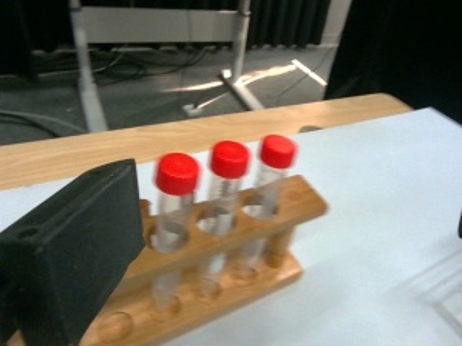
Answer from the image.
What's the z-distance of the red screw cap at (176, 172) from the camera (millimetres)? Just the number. 155
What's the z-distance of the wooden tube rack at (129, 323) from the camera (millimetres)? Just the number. 208
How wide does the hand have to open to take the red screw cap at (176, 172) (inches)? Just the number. 0.7
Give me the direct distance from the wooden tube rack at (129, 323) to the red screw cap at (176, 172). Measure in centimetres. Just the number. 11.9
